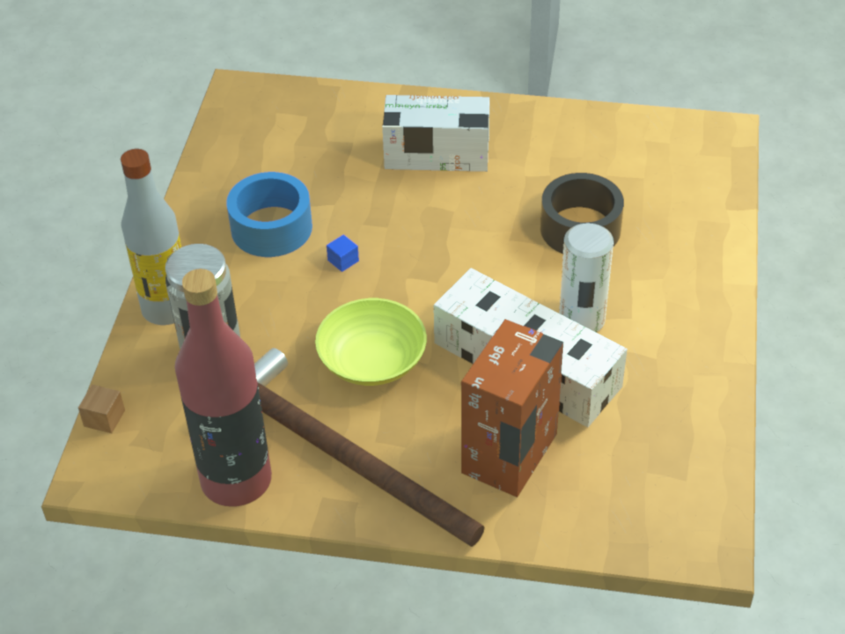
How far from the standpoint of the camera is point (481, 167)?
1.885m

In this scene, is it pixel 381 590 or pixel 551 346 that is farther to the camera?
pixel 381 590

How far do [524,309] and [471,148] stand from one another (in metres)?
0.304

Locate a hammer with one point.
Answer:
[360, 456]

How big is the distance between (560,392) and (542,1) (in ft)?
5.687

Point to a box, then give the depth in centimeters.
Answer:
[583,348], 160.1 centimeters

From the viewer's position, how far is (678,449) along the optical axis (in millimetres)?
1589

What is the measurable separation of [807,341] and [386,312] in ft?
4.734

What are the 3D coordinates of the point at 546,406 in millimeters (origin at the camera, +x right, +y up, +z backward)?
(126, -91, -1522)

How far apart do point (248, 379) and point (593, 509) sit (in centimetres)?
38.6

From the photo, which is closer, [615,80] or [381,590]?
[381,590]

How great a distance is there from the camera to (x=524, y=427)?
147.4cm

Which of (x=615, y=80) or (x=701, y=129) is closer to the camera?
(x=701, y=129)

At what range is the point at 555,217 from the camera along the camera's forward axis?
1.763m

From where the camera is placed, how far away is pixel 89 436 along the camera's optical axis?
1.617m

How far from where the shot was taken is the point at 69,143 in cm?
334.3

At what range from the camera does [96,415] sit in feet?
5.252

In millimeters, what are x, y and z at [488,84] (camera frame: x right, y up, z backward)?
(152, 540, -3456)

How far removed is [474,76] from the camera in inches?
136.85
